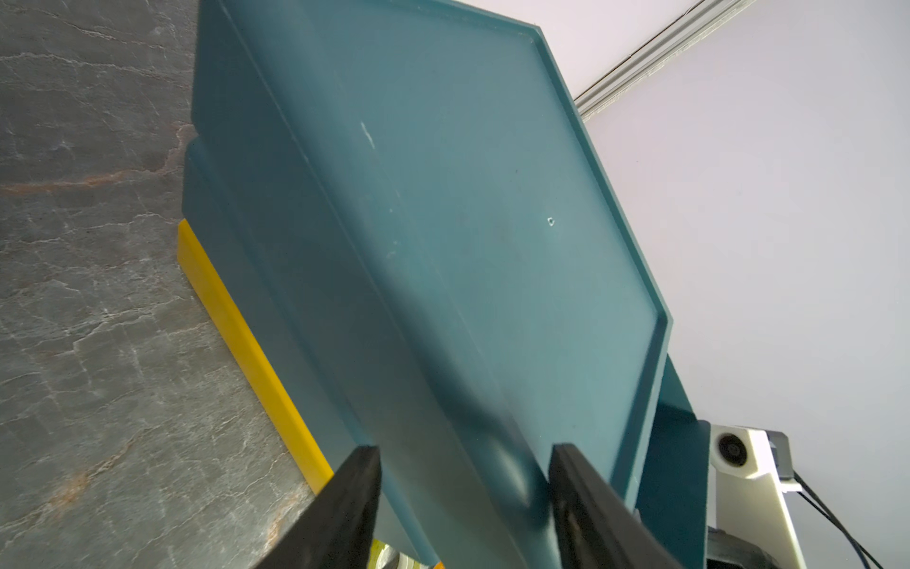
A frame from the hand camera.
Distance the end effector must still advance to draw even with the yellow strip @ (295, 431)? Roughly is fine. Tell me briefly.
About 9cm.

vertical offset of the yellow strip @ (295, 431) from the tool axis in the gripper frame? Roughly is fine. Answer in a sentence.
It's 10cm down in the gripper's frame.

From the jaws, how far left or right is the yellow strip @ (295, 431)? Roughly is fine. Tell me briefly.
12cm to the left, roughly.

